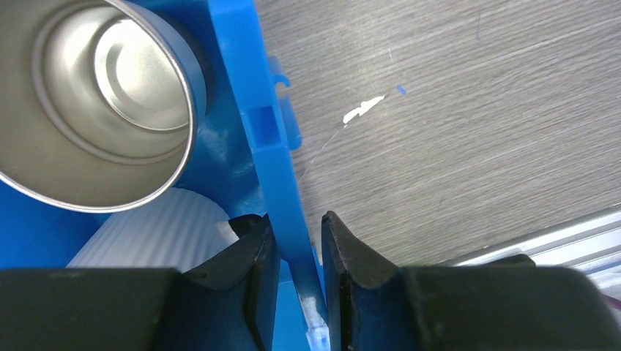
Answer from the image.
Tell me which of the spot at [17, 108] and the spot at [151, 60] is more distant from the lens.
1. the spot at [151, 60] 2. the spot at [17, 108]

1

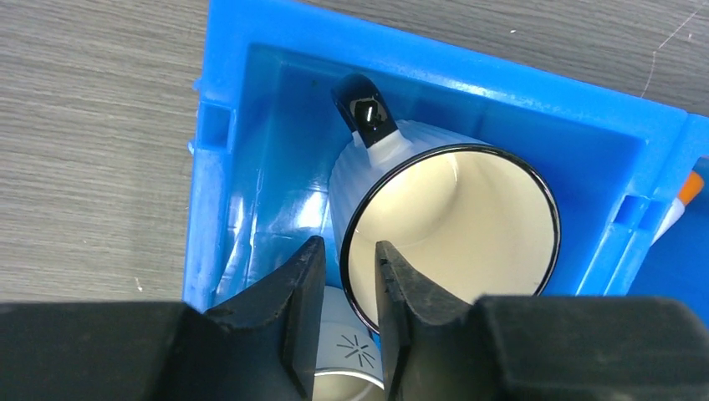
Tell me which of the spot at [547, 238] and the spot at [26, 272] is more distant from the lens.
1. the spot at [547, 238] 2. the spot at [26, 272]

2

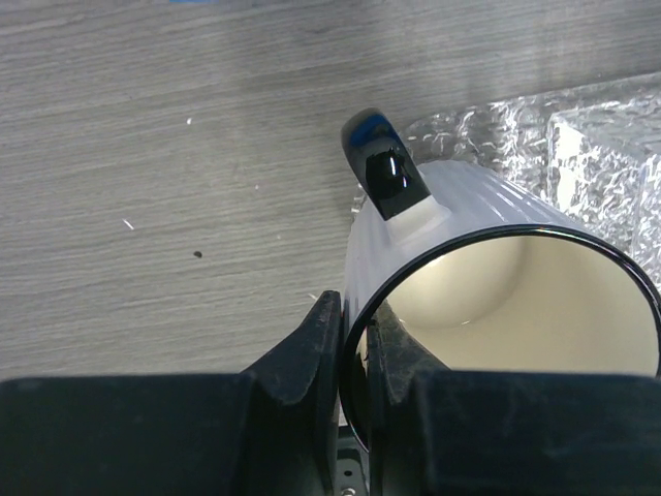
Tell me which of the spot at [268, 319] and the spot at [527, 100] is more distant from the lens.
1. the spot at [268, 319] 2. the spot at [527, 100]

1

